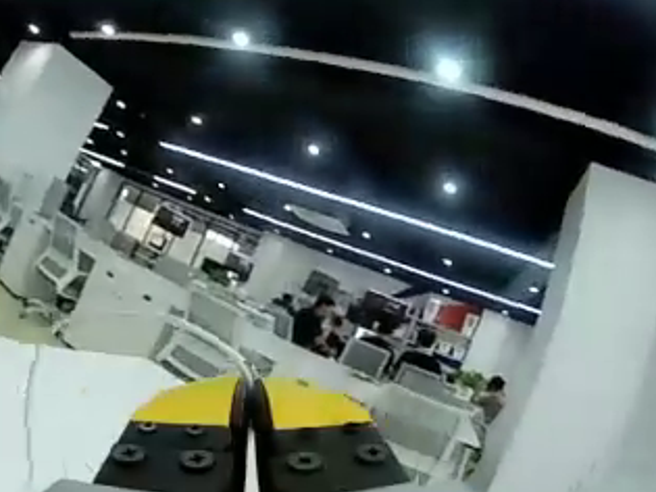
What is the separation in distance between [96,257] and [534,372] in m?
3.119

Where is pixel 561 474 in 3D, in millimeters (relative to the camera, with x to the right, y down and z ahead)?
(1297, 1241, 1908)

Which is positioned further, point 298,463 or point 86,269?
point 86,269

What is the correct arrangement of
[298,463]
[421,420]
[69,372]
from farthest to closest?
[421,420] → [69,372] → [298,463]

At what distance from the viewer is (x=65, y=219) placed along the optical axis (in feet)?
10.590

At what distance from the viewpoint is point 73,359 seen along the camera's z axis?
2.816ft

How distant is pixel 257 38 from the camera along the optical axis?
317.4 cm

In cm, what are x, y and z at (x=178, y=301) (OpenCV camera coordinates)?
(-96.7, 37.7, 276.6)

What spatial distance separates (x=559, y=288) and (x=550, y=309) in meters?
0.136

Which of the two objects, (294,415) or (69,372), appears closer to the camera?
(294,415)

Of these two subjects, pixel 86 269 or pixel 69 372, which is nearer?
pixel 69 372

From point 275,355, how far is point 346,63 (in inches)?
79.92

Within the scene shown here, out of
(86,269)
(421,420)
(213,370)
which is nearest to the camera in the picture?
(421,420)

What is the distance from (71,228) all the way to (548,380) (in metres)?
3.559

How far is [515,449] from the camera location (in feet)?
6.723

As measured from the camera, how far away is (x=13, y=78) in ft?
12.223

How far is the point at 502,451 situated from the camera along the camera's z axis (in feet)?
7.008

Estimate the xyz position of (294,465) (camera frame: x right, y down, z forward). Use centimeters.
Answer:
(-0.5, 4.2, 7.8)

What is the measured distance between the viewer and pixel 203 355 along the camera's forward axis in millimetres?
2465

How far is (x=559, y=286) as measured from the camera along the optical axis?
8.122 feet

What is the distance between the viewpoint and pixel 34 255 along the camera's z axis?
10.546 ft

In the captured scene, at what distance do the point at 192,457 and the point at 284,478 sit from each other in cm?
1.8

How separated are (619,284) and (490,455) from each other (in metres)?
1.221
